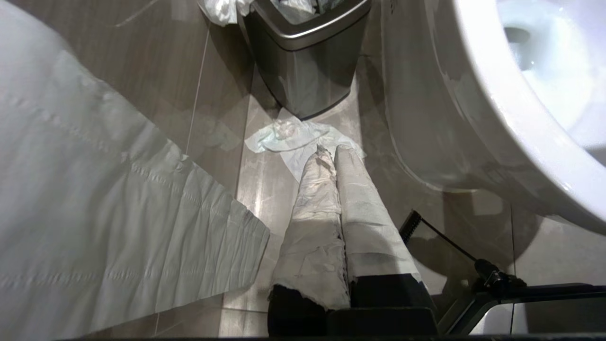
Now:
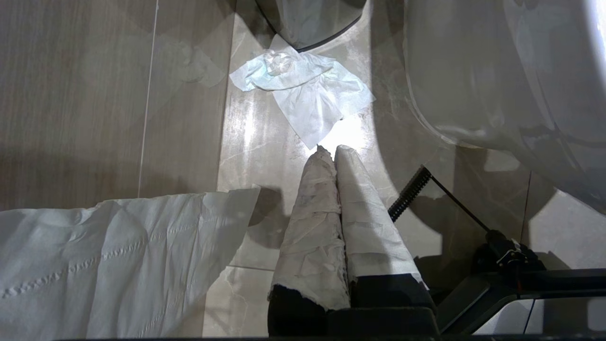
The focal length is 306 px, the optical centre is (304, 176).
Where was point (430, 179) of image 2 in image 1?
[420, 221]
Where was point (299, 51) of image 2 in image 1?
[301, 120]
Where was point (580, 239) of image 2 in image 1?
[572, 274]
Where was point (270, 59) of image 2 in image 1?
[277, 127]
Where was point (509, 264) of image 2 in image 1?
[495, 283]
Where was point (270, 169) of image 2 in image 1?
[278, 217]
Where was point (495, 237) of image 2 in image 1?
[482, 265]
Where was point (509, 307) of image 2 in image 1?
[493, 312]
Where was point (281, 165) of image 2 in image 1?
[288, 213]
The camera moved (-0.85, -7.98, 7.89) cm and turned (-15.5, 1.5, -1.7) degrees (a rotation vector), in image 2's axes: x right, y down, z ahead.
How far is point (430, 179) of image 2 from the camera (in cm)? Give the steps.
In image 1: (420, 221)
Lens distortion: small
With the camera's turn undone = (420, 221) rotated by (15.5, -1.5, 1.7) degrees = (410, 141)
Parallax in y = 141 − 179 = -38 px
Pixels from centre = 141 − 176 = -35 px
Depth = (focal length × move down − pixels from centre × move ahead) ÷ parallax = (306 × (-7.98) − (-35) × 7.89) ÷ (-38) = (-2441.88 − (-276.15)) ÷ (-38) = -2165.73 ÷ (-38) = 57.0 cm
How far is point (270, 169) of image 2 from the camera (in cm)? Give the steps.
In image 1: (278, 217)
Lens distortion: small
With the camera's turn undone = (278, 217) rotated by (15.5, -1.5, 1.7) degrees = (270, 133)
Parallax in y = 133 − 169 = -36 px
Pixels from centre = 133 − 176 = -43 px
Depth = (focal length × move down − pixels from centre × move ahead) ÷ parallax = (306 × (-7.98) − (-43) × 7.89) ÷ (-36) = (-2441.88 − (-339.27)) ÷ (-36) = -2102.61 ÷ (-36) = 58.4 cm
